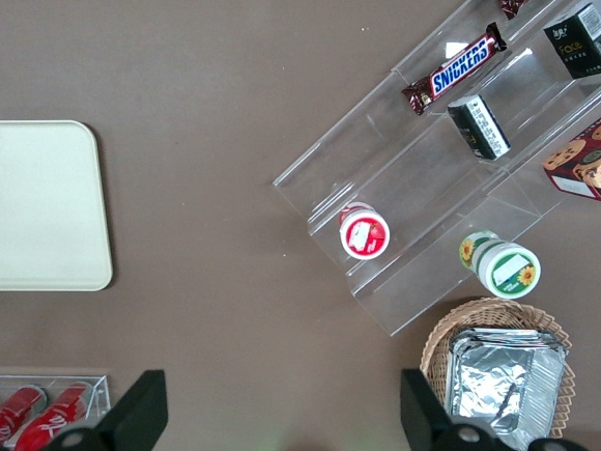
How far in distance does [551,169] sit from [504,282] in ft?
0.657

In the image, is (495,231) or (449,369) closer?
(495,231)

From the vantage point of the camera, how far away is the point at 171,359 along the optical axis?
684 millimetres

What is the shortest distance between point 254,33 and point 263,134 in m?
0.131

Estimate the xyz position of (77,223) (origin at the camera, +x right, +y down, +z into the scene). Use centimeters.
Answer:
(-33.8, -0.3, 63.6)

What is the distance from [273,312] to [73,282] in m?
0.316

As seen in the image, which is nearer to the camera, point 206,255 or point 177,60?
point 177,60

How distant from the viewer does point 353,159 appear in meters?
0.588

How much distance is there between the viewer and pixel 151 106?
0.591 meters

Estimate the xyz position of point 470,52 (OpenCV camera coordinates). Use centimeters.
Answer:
(19.5, -19.8, 46.9)

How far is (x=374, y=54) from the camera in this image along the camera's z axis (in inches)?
21.90

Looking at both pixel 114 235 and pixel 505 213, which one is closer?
pixel 505 213

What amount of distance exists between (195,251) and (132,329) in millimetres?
175

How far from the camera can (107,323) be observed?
0.675 metres

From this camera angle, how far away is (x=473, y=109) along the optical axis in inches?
16.42

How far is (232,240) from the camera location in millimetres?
627

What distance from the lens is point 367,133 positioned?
57.7cm

